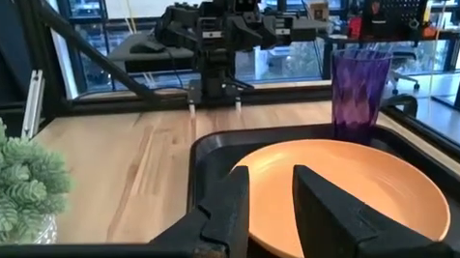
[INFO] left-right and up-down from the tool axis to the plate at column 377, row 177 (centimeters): right by 17.1 / down by 16.3
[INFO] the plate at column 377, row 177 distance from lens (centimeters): 42.9
